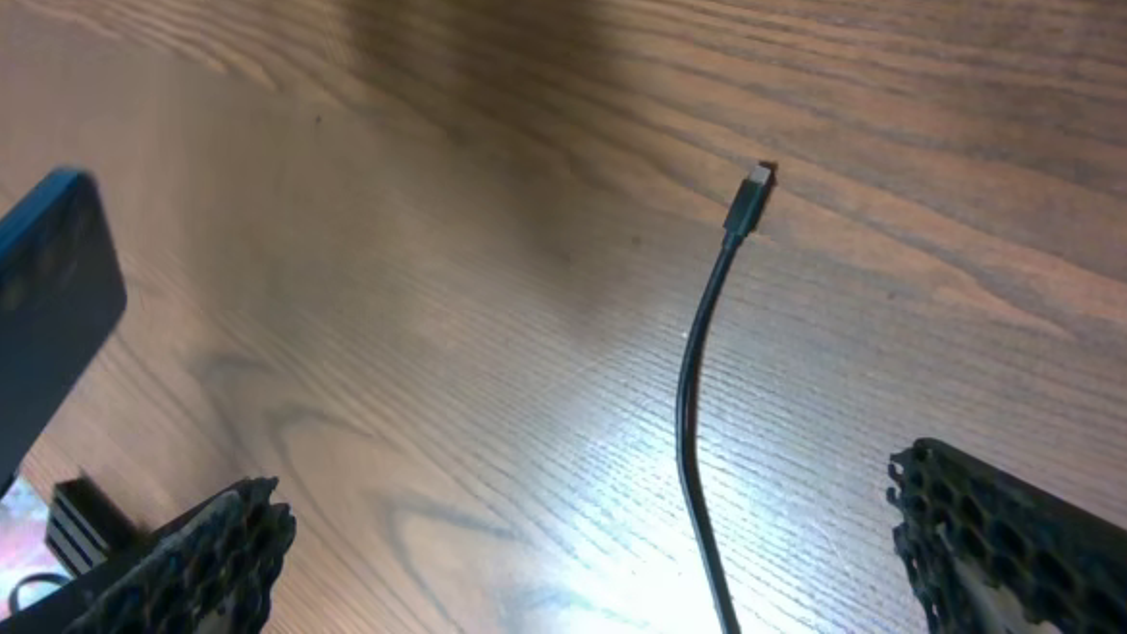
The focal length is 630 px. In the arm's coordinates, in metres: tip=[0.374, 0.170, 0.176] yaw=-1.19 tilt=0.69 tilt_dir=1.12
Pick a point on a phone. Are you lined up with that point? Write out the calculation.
Phone: pixel (37, 276)
Going straight down, the gripper lands at: (786, 395)
Gap right in the picture ≈ -0.184 m
Gap up in the picture ≈ 0.041 m
Picture right, in the arm's axes = (cos(yaw), sin(yaw)) = (cos(-1.19), sin(-1.19)) = (0.372, -0.928)
Picture up, in the arm's axes = (-sin(yaw), cos(yaw)) = (0.928, 0.372)
Move = gap right * picture right + gap up * picture up = -0.184 * (0.372, -0.928) + 0.041 * (0.928, 0.372) = (-0.030, 0.186) m
Target = tip + move = (0.374, 0.170) + (-0.030, 0.186) = (0.344, 0.356) m
Distance to move = sqrt((-0.030)^2 + 0.186^2) = 0.188 m
Lined up (within 0.02 m)? 0.188 >= 0.02, so no
